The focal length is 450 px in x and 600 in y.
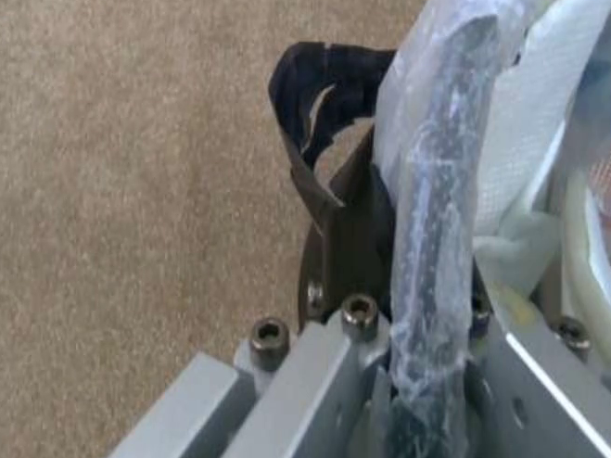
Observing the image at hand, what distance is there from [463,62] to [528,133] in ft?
0.170

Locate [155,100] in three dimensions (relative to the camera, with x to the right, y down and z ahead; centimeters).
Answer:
(-14.6, -9.4, 44.8)

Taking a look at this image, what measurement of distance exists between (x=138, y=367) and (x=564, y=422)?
14.29 inches

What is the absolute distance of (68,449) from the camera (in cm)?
36.6

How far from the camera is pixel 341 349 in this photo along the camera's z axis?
0.091 meters

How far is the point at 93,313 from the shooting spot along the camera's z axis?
0.393m

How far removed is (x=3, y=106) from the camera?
0.439 metres

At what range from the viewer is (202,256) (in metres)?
0.410

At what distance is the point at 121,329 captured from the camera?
39.1cm

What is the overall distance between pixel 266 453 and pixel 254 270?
340mm

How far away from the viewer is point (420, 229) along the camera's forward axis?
0.103m

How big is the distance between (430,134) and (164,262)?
0.339 meters

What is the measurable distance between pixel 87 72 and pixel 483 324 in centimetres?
45.3

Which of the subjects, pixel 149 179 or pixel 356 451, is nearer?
pixel 356 451

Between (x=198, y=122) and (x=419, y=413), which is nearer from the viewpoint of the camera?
(x=419, y=413)

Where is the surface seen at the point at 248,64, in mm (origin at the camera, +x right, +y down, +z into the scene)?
(-59, -127, 464)

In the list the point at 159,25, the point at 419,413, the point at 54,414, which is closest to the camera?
the point at 419,413

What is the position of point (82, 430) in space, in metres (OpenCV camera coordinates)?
(-0.173, 0.118, 0.370)

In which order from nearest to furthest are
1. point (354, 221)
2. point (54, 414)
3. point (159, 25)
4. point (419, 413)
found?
point (419, 413) → point (354, 221) → point (54, 414) → point (159, 25)

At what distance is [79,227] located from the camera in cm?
41.2

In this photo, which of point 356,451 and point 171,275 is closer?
point 356,451

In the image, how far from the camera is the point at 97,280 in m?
0.400

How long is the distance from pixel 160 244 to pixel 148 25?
0.180 metres
